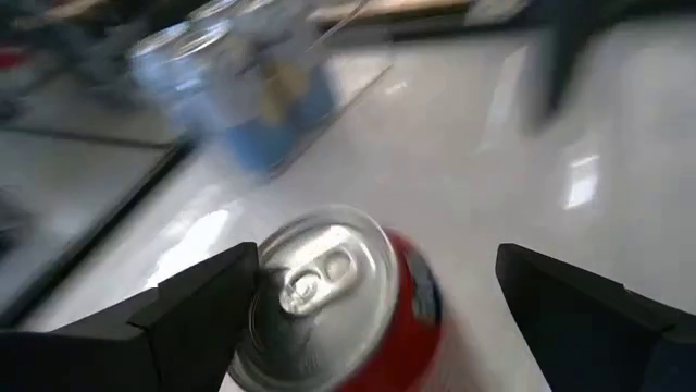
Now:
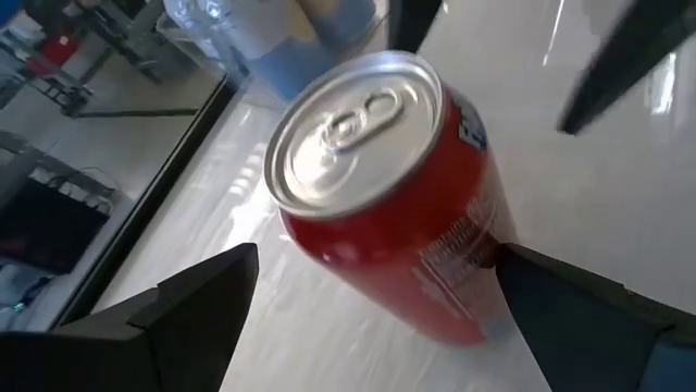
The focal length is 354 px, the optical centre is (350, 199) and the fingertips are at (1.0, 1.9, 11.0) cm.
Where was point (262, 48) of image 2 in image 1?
[231, 121]
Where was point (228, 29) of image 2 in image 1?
[201, 99]
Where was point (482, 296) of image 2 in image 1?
out of view
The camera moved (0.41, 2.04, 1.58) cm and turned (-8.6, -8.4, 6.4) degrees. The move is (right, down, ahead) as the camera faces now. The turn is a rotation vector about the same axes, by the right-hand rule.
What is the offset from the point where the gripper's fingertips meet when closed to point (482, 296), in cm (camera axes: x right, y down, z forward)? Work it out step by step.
In image 1: out of view, so can't triangulate
Estimated depth ≈ 11.8 cm
Right of the camera = (x - centre x) * depth / focal length = (482 - 350) * 11.8 / 354 = 4.4 cm
Down from the camera = (y - centre y) * depth / focal length = (296 - 199) * 11.8 / 354 = 3.2 cm
Offset = (right, down, depth) - fingertips = (4.4, 3.2, 11.8) - (1.0, 1.9, 11.0) = (3.4, 1.3, 0.8) cm
Between the fingers? maybe
